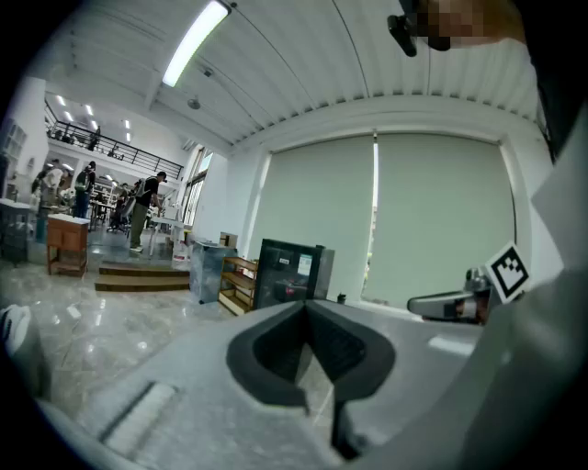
Distance to point [231, 195] exceeds distance to point [367, 122] by how much? In meters, please. Answer: Approx. 1.06 m
Does the camera see point [187, 162] from a shorter distance than point [416, 284]? Answer: No
Please estimate how far point [416, 284] lies from point [231, 195]. In meters, please. Answer: Approx. 2.99 m
Could you estimate how far point [363, 238] is from the camera? In meters, please. Answer: Approx. 1.40 m
What is the depth value of point [249, 216]? In meters, please. Answer: Approx. 2.13 m
